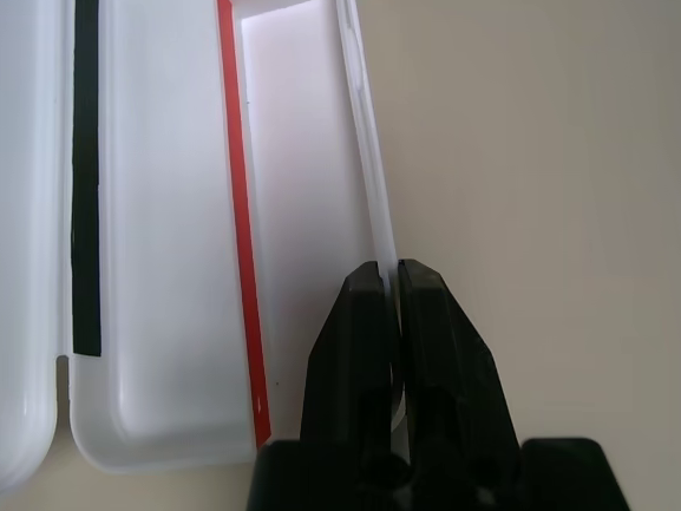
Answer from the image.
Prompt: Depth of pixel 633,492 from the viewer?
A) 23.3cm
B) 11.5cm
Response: B)

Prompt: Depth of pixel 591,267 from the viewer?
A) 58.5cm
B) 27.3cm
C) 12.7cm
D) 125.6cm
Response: C)

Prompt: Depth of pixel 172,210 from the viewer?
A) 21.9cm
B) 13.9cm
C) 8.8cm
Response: B)

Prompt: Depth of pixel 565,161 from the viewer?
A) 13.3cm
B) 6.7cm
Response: A)

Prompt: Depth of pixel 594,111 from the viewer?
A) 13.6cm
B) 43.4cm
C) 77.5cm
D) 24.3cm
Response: A)

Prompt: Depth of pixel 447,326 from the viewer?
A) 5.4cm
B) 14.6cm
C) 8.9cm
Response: C)

